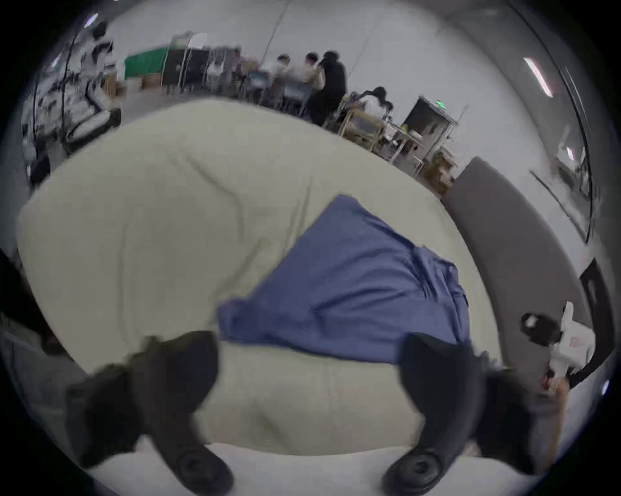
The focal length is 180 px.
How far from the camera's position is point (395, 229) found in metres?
0.563

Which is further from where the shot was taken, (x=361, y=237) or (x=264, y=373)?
(x=361, y=237)

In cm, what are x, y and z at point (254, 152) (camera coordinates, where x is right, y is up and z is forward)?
(-18.5, 31.2, 52.7)

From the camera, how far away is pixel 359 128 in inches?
90.53

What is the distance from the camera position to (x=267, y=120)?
2.723 feet

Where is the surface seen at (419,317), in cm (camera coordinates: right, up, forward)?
(24.4, -15.5, 35.1)

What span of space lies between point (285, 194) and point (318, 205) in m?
0.091

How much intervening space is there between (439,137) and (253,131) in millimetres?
6638

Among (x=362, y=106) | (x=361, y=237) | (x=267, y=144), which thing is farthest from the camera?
(x=362, y=106)

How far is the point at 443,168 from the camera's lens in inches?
168.63

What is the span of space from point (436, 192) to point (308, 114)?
3.918 meters

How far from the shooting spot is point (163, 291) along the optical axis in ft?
0.680

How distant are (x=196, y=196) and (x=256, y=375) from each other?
0.354 m

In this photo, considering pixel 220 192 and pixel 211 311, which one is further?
pixel 220 192

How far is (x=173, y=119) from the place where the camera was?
21.30 inches

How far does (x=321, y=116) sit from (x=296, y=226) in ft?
9.489

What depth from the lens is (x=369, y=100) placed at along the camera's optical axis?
198.1 centimetres

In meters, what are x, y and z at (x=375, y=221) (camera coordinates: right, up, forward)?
(0.181, 0.078, 0.495)

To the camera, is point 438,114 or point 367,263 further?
point 438,114

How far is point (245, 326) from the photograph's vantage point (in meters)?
0.224

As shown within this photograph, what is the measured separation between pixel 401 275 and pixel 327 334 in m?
0.265

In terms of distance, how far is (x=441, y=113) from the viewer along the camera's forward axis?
371.9 cm

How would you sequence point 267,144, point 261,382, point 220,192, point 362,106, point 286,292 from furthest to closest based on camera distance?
point 362,106 → point 267,144 → point 220,192 → point 286,292 → point 261,382
